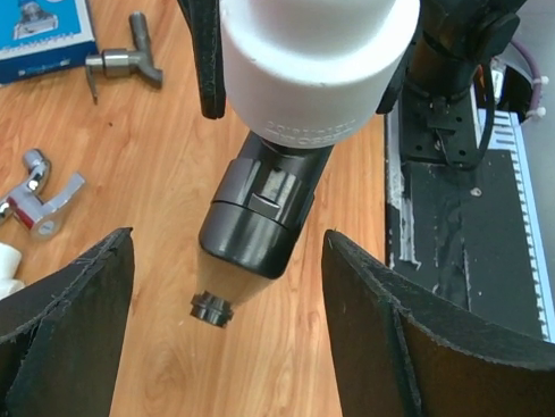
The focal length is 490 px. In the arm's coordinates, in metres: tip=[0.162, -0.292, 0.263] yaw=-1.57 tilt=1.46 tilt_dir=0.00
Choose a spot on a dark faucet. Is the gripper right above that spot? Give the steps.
Dark faucet: pixel (259, 210)
Going straight down, the gripper lands at: (226, 240)
Error right in the image ≈ 0.010 m
Error up in the image ≈ -0.004 m
Image right, in the arm's axes = (cos(yaw), sin(yaw)) = (cos(-1.57), sin(-1.57)) = (0.001, -1.000)
Image up, in the arm's axes = (-sin(yaw), cos(yaw)) = (1.000, 0.001)
Move = error right × image right + error up × image up = 0.010 × (0.001, -1.000) + (-0.004) × (1.000, 0.001) = (-0.004, -0.010) m
New position = tip + move = (0.162, -0.292) + (-0.004, -0.010) = (0.158, -0.302) m
Length of the move = √((-0.004)² + (-0.010)²) = 0.011 m
Lined up (within 0.02 m)? 0.011 < 0.02, so yes
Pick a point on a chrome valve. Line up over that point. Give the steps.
Chrome valve: pixel (31, 203)
Going straight down, the gripper lands at: (226, 240)
Error right in the image ≈ -0.181 m
Error up in the image ≈ 0.144 m
Image right, in the arm's axes = (cos(yaw), sin(yaw)) = (cos(-1.57), sin(-1.57)) = (0.001, -1.000)
Image up, in the arm's axes = (-sin(yaw), cos(yaw)) = (1.000, 0.001)
Move = error right × image right + error up × image up = -0.181 × (0.001, -1.000) + 0.144 × (1.000, 0.001) = (0.144, 0.181) m
New position = tip + move = (0.162, -0.292) + (0.144, 0.181) = (0.306, -0.111) m
Length of the move = √(0.144² + 0.181²) = 0.231 m
Lined up before the move (within 0.02 m)? 0.231 ≥ 0.02, so no
